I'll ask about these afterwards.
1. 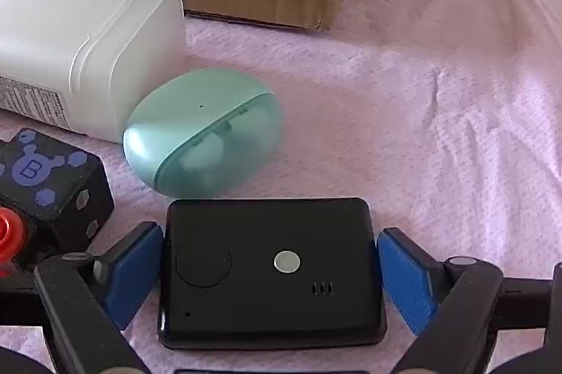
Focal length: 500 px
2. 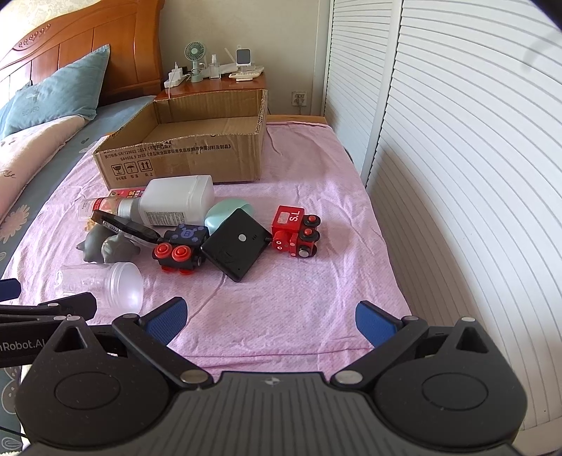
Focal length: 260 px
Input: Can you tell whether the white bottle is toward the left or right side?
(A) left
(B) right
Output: A
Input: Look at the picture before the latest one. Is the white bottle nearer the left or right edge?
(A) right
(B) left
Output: B
